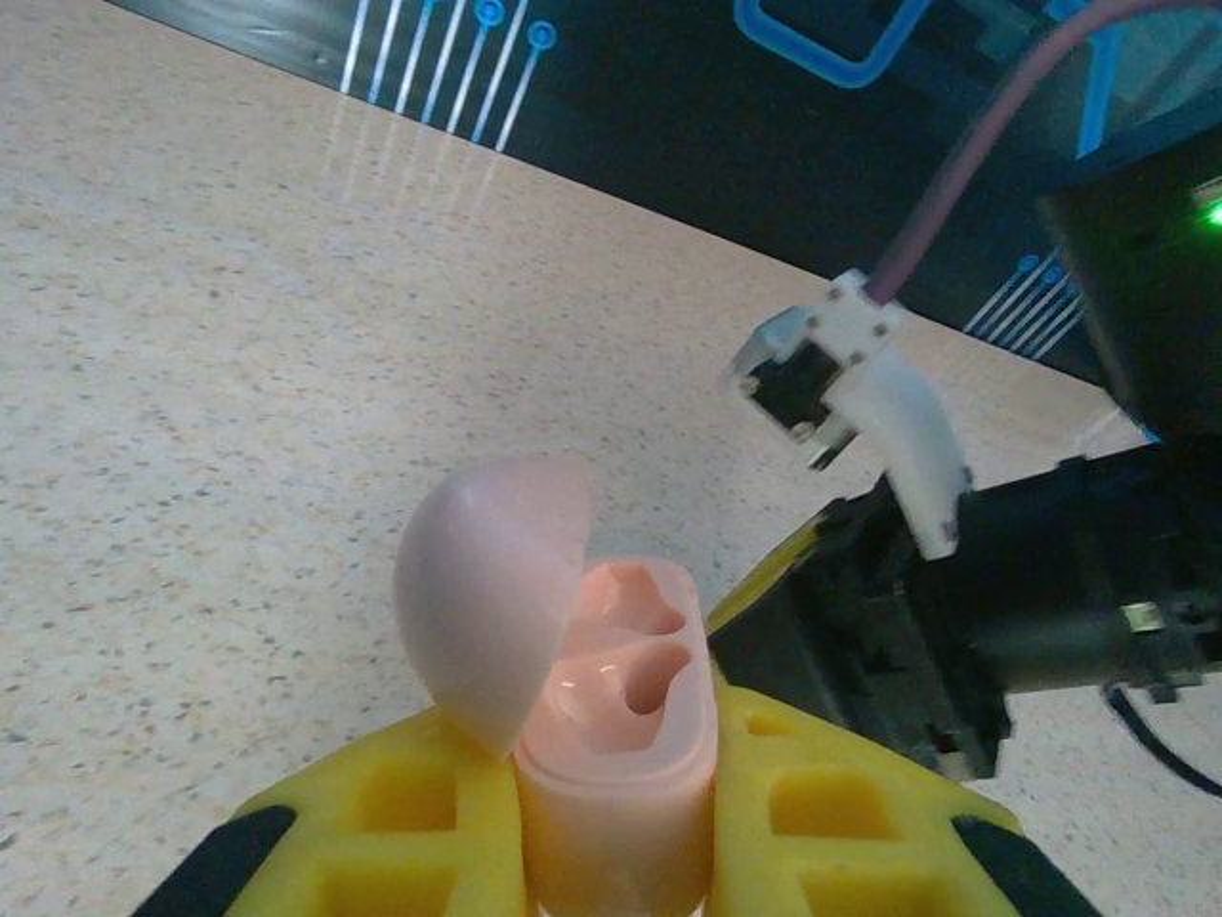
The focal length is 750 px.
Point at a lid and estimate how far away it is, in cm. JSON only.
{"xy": [489, 564], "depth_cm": 6.6}
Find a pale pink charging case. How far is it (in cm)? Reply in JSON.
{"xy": [566, 660], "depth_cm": 7.3}
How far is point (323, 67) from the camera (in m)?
0.490
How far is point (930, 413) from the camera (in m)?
0.202
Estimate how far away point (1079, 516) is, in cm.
18.0
